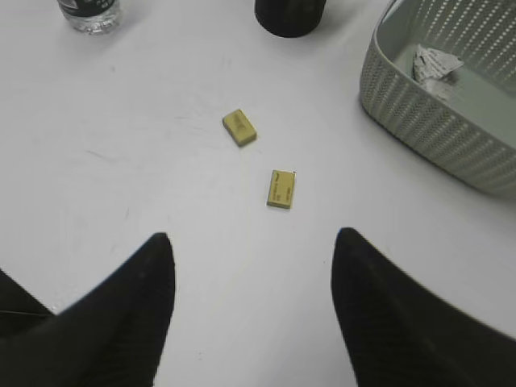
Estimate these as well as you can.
Measured from the fingertips, the yellow eraser seen at column 237, row 124 is 26.5 centimeters away.
The lateral shift required before the jaws line up with the basket seen at column 466, row 135 is 17.0 centimeters to the right.
Projected onto the approach axis, the distance from the fingertips to the basket seen at column 466, row 135 comes to 19.6 centimeters.
